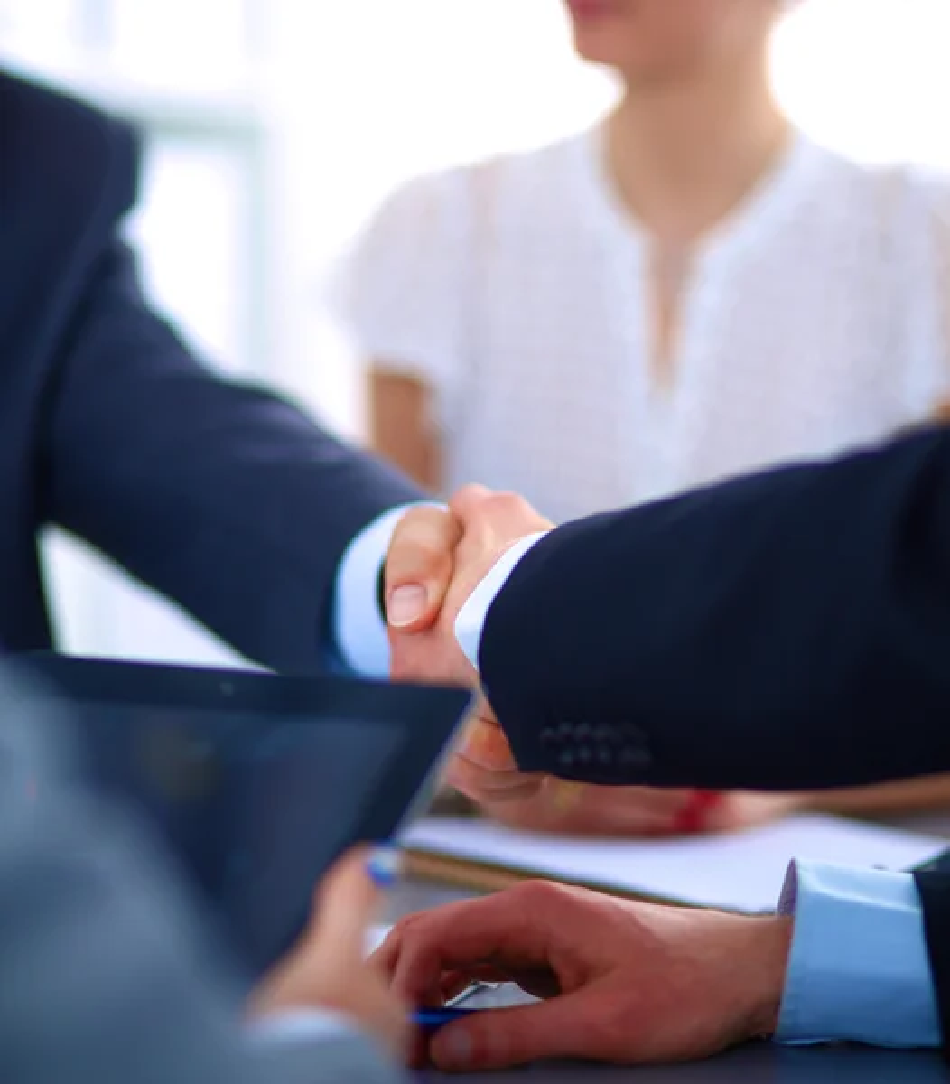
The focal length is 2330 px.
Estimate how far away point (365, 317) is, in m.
2.222
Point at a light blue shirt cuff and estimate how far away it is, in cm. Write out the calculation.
Position in the image: (856, 960)
Opposite edges: (833, 866), (878, 1045)
Span in the image = sqrt((878 - 833)^2 + (1045 - 866)^2) = 185 px
Actual span: about 7.2 cm
Distance from the camera = focal length * actual span / span in the image = 2330 * 7.2 / 185 = 90.7 cm
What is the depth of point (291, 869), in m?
0.727
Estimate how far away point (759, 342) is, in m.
2.052
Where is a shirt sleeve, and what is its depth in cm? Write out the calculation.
Position in the image: (410, 282)
Opposite edges: (398, 371), (423, 177)
Span in the image = sqrt((423 - 398)^2 + (371 - 177)^2) = 196 px
Actual span: about 18.3 cm
Distance from the camera = focal length * actual span / span in the image = 2330 * 18.3 / 196 = 217.5 cm
